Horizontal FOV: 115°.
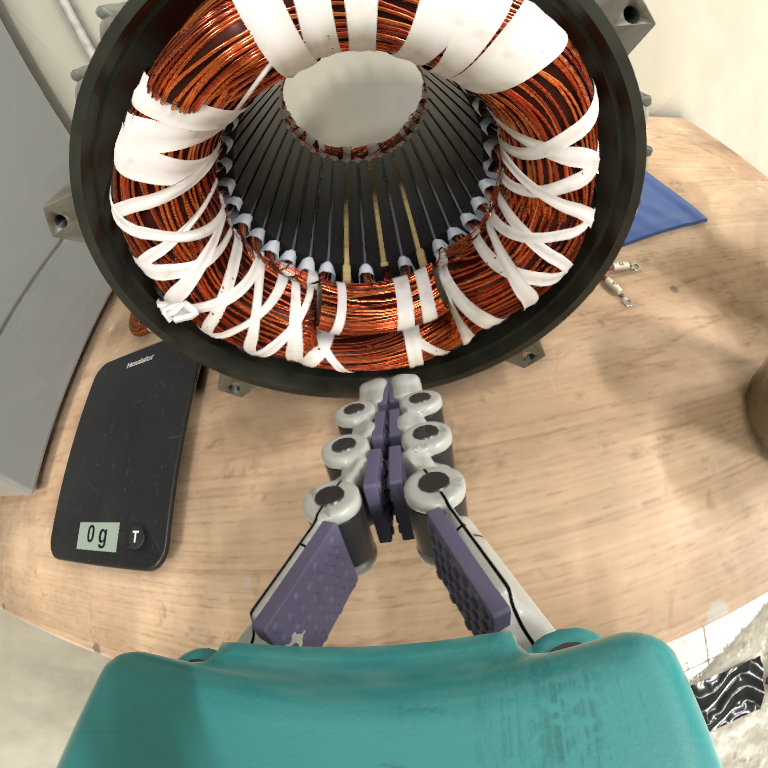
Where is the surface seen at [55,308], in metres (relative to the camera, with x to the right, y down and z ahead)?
(-0.411, -0.094, 0.350)

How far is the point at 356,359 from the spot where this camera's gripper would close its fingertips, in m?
0.065

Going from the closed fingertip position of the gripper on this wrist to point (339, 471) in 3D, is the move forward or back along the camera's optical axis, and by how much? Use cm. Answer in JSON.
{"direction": "back", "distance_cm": 4.0}

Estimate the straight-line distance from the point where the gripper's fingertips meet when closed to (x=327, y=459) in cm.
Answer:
4.5

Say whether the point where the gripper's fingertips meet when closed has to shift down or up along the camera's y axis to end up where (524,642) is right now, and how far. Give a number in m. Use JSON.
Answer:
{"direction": "down", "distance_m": 0.031}

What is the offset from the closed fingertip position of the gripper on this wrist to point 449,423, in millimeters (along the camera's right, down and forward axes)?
(36, 11, 84)

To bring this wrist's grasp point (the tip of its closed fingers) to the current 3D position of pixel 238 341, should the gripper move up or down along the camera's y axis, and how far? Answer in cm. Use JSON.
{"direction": "up", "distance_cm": 3.5}

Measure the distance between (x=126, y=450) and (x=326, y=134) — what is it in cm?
48.6

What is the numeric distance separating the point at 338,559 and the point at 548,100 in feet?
0.489

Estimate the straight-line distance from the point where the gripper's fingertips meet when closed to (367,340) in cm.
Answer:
7.1

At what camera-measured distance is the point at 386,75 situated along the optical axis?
1.334 ft

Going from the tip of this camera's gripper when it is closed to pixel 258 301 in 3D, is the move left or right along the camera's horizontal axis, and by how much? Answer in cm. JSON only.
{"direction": "left", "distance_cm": 6.3}

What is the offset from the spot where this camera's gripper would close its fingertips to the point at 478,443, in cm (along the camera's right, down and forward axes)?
(5.2, 2.2, 7.2)

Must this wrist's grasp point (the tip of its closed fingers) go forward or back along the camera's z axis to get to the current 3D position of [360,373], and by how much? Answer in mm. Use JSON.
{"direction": "forward", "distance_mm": 82}

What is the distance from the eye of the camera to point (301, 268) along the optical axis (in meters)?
0.206

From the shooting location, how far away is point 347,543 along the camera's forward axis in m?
0.089

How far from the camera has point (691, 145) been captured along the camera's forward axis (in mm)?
352

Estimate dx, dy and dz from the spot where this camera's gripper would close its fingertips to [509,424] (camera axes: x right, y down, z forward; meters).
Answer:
(0.072, 0.011, 0.073)

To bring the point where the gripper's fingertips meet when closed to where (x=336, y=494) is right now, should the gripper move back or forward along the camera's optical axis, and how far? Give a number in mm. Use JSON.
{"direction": "back", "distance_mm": 58}
